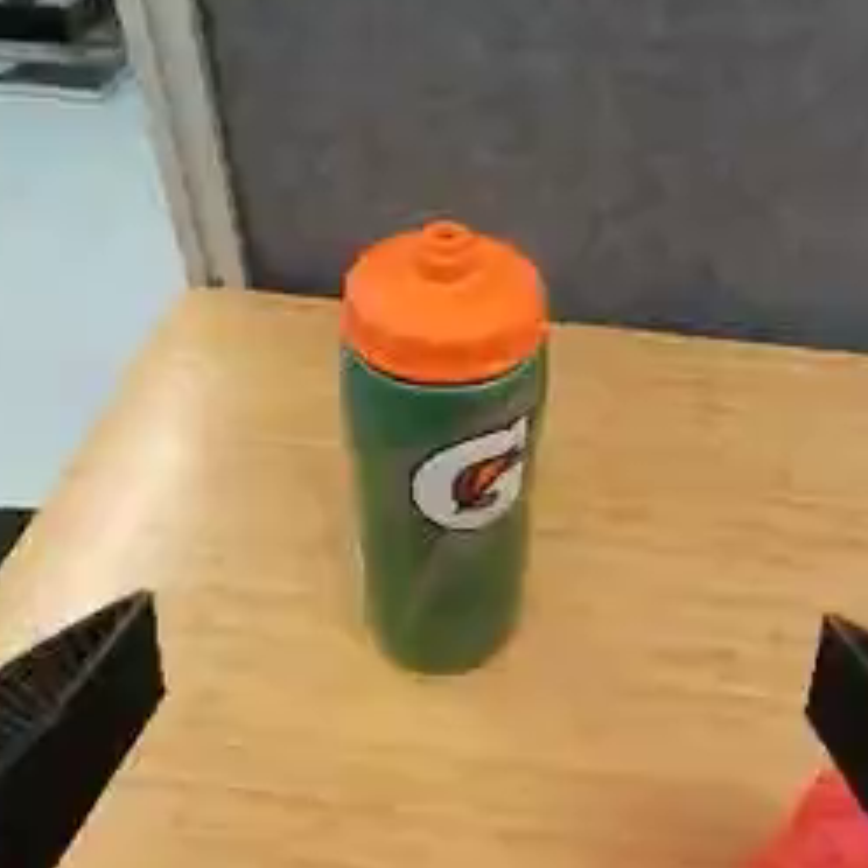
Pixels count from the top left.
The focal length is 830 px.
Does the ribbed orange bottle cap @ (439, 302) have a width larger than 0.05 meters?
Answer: Yep.
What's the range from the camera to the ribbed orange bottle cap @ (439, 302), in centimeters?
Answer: It's roughly 26.7 centimeters from the lens.
